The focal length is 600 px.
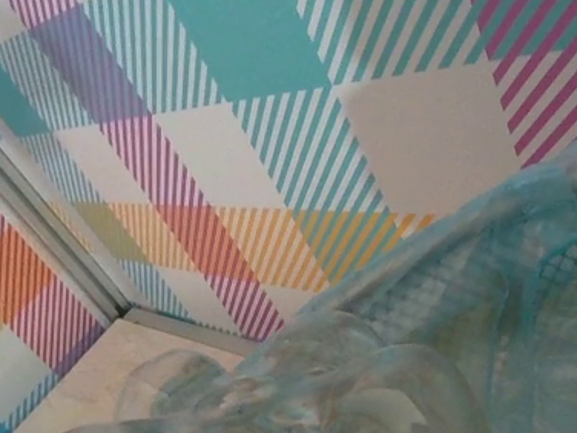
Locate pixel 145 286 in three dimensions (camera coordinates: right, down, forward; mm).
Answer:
(-175, 85, 726)

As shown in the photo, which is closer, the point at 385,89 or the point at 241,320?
the point at 385,89

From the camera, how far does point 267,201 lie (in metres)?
0.439

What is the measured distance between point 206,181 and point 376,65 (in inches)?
8.06

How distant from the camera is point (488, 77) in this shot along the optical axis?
0.887 ft

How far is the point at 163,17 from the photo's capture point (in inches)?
14.46

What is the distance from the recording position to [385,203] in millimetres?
365

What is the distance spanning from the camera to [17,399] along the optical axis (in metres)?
0.732

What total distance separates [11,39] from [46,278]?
13.99 inches

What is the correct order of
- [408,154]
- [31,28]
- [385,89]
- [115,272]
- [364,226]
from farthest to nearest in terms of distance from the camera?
[115,272]
[31,28]
[364,226]
[408,154]
[385,89]

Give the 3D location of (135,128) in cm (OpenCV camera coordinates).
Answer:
(-12.0, -6.9, 47.6)

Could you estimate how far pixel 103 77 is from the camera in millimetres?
453

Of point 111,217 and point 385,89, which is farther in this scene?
point 111,217

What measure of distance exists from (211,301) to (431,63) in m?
0.411

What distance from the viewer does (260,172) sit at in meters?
0.420

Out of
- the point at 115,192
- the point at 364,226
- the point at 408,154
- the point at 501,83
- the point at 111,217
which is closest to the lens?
the point at 501,83

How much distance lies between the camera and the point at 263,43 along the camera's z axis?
0.335 m

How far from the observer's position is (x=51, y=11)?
433 millimetres

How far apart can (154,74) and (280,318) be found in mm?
253

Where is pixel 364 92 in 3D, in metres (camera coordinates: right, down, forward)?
(0.039, -0.063, 0.317)

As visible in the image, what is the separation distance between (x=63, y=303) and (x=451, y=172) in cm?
60.9

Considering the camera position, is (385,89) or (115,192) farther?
(115,192)
